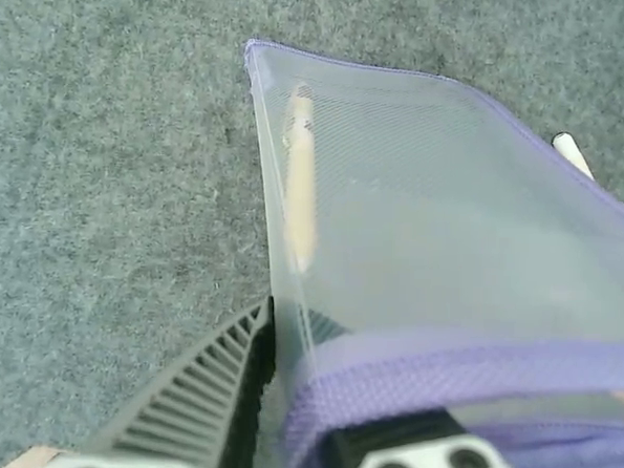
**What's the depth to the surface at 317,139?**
23.2 centimetres

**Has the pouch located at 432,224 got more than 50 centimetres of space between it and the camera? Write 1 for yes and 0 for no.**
0

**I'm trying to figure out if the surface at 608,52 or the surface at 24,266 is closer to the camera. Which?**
the surface at 24,266

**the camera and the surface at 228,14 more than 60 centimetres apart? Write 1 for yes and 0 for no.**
0

